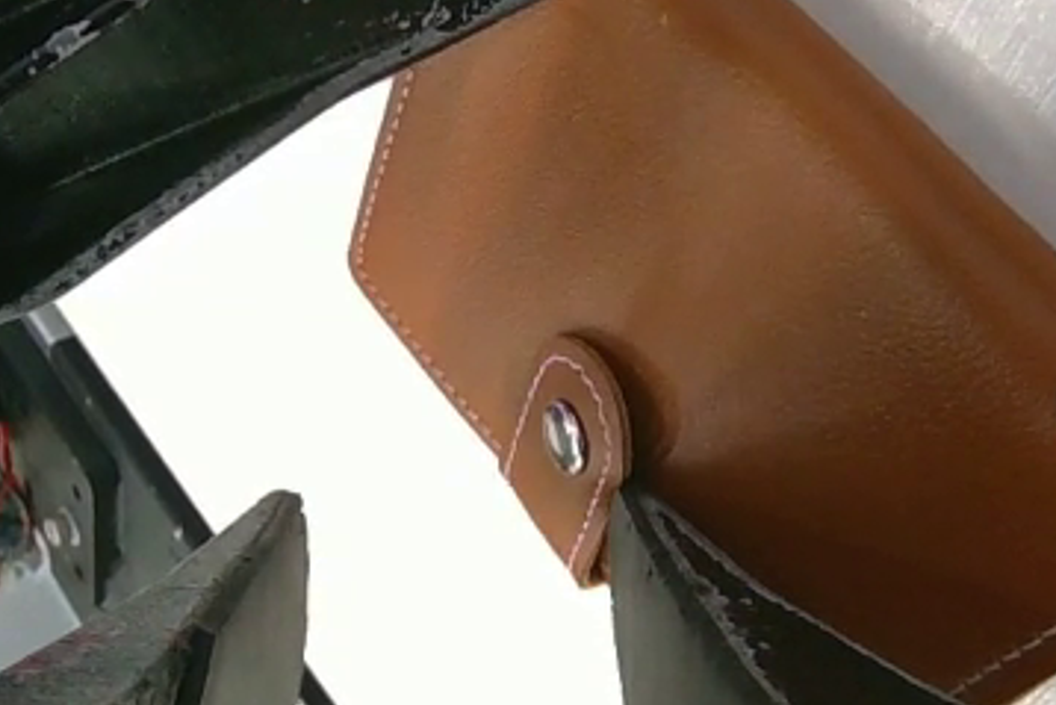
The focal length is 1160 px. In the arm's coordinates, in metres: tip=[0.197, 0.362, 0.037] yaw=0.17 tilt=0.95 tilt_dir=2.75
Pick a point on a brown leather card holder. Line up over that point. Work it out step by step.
Brown leather card holder: at (685, 264)
Going straight down, the gripper lands at: (533, 481)
Gap right in the picture ≈ 0.022 m
Gap up in the picture ≈ 0.037 m
Picture right, in the arm's axes = (cos(yaw), sin(yaw)) = (cos(0.17), sin(0.17)) = (0.986, 0.169)
Picture up, in the arm's axes = (-sin(yaw), cos(yaw)) = (-0.169, 0.986)
Move = gap right × picture right + gap up × picture up = 0.022 × (0.986, 0.169) + 0.037 × (-0.169, 0.986) = (0.015, 0.040) m
Goal = tip + move = (0.197, 0.362) + (0.015, 0.040) = (0.212, 0.402) m
Distance to move = √(0.015² + 0.040²) = 0.043 m
Lined up to begin with (within 0.02 m)? 0.043 ≥ 0.02, so no
